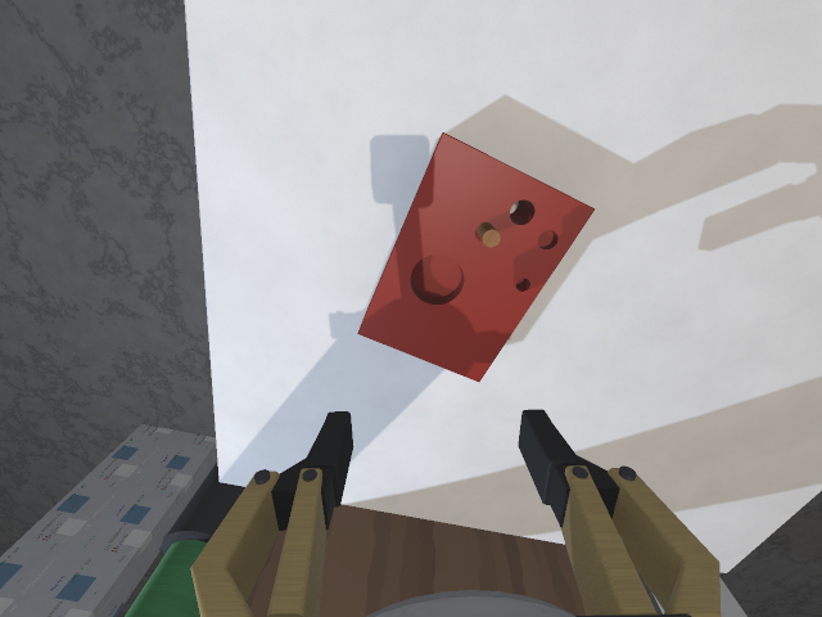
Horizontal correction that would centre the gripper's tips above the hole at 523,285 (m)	0.064
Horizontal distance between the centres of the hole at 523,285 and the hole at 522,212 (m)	0.043
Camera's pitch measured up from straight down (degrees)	25
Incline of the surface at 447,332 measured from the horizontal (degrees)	0
